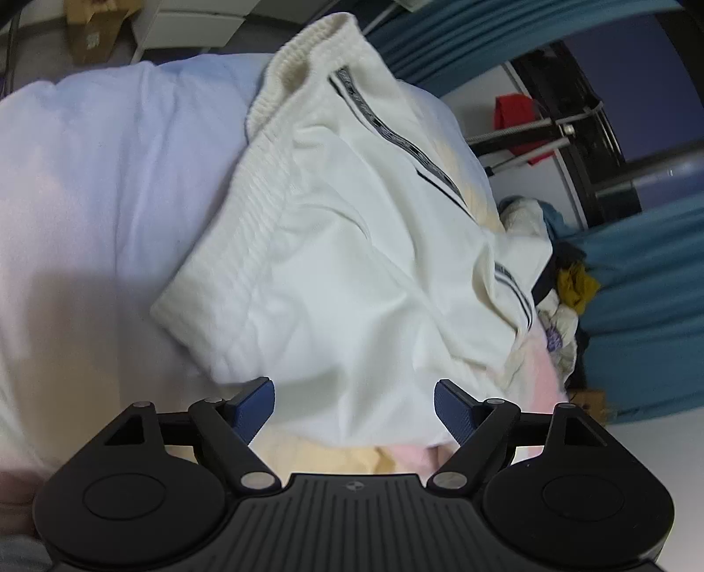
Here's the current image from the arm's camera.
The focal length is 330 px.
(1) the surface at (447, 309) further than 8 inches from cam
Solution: Yes.
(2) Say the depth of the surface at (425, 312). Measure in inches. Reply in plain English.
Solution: Close to 11.8 inches.
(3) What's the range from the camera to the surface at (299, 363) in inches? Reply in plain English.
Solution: It's roughly 8.3 inches from the lens.
